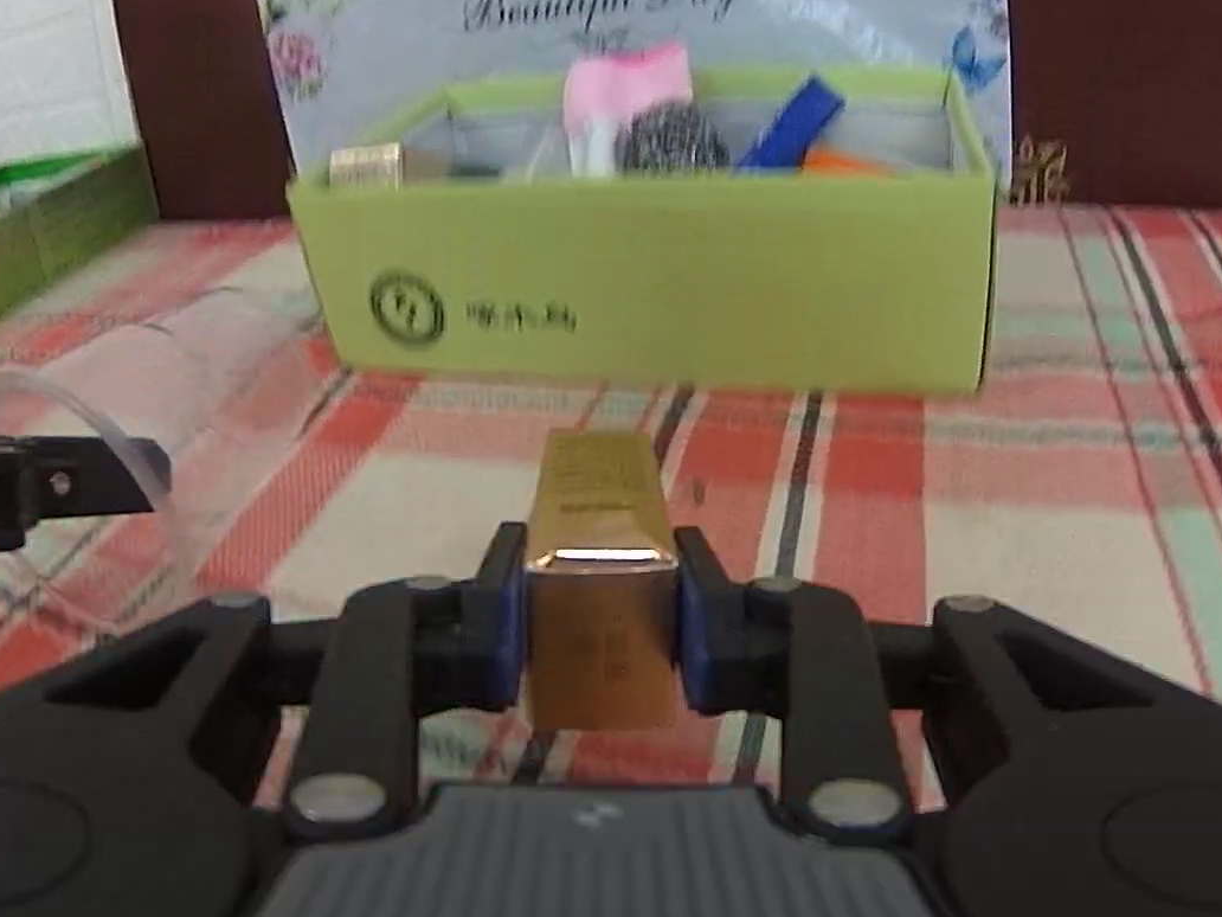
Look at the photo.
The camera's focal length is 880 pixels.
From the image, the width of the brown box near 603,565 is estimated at 2.0 cm.
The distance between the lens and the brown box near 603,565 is 11.6 cm.
